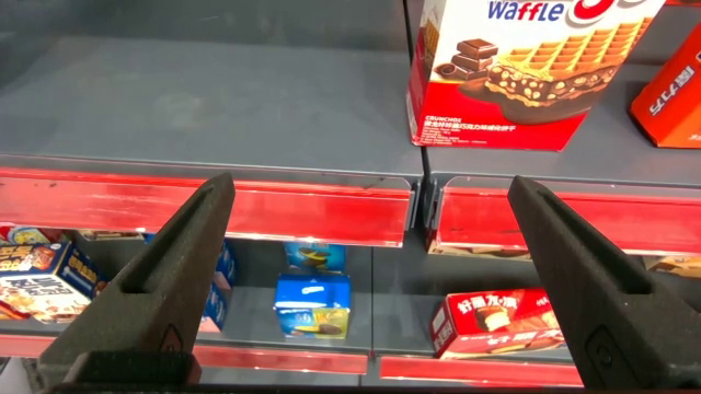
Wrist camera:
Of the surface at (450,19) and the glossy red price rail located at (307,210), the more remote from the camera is the glossy red price rail located at (307,210).
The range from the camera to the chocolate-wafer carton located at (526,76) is 18.9 centimetres.
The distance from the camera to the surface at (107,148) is 22.9 centimetres.
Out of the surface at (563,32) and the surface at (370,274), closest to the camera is the surface at (563,32).
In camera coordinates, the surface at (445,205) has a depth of 21.6 centimetres.
